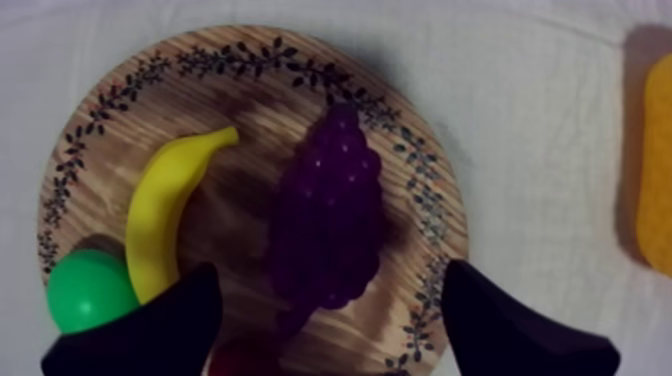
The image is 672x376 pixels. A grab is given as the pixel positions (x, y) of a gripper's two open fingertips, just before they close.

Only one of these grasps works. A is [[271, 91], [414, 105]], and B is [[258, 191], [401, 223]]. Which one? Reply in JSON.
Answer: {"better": "B", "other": "slips"}

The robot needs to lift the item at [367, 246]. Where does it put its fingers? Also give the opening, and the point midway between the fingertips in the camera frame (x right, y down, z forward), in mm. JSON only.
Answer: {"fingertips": [[256, 212], [398, 229]], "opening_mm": 82, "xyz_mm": [-11, 18, 221]}

